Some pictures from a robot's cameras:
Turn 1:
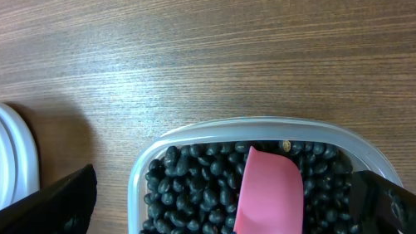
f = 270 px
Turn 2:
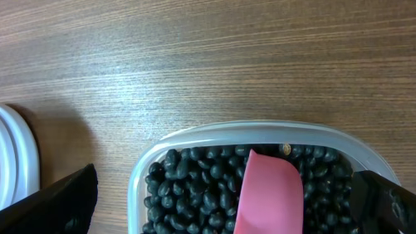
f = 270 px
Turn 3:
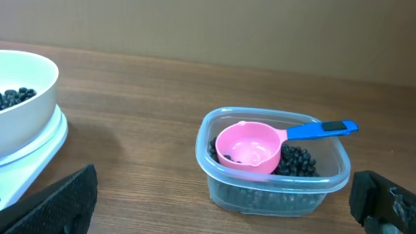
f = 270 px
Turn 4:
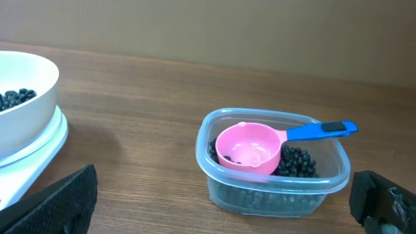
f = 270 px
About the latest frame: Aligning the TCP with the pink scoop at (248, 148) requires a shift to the right.
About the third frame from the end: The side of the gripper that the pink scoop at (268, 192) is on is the right.
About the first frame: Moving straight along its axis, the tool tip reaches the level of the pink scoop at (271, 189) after 1.4 inches.
